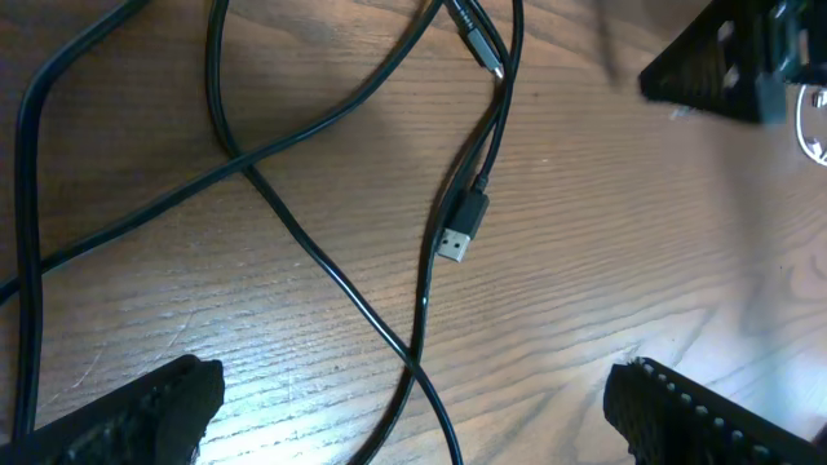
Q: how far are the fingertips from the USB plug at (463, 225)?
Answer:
It's 10.4 cm.
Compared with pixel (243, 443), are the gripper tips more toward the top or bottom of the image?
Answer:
The gripper tips are closer to the top edge than pixel (243, 443).
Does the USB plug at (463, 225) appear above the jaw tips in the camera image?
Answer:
Yes.
